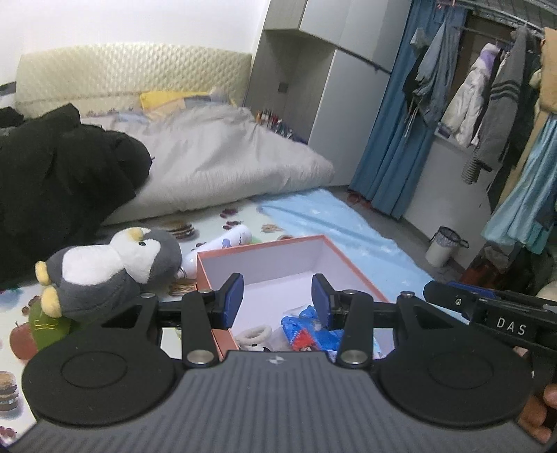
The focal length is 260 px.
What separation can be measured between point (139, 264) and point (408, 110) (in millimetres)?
2016

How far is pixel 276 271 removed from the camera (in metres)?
0.606

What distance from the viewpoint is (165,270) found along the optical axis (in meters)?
0.471

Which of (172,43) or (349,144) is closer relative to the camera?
(172,43)

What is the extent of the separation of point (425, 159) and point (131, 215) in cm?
228.7

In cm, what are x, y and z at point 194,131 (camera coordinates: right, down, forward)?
(-38.2, -40.3, 111.5)

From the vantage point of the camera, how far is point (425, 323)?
3.09 inches

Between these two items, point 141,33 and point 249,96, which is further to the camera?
point 249,96

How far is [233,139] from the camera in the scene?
3.685 ft

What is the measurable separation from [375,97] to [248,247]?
2122mm

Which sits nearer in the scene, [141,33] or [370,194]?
[141,33]

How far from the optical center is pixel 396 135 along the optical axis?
2.090 m

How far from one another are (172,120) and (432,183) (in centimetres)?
211.6

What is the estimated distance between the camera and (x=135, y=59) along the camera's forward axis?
1.332 metres

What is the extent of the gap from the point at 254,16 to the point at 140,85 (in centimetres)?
103.0

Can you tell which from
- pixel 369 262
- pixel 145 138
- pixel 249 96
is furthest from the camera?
pixel 249 96

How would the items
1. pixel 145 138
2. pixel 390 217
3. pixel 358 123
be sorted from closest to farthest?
pixel 145 138 < pixel 358 123 < pixel 390 217

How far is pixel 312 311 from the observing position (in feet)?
1.506

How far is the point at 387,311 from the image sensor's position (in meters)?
0.091

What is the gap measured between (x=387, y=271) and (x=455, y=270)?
5.510 feet

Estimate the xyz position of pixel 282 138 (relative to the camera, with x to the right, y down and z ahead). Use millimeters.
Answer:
(22, -403, 1265)

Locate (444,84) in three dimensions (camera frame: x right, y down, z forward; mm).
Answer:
(900, -724, 1060)

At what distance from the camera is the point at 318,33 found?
142.0cm
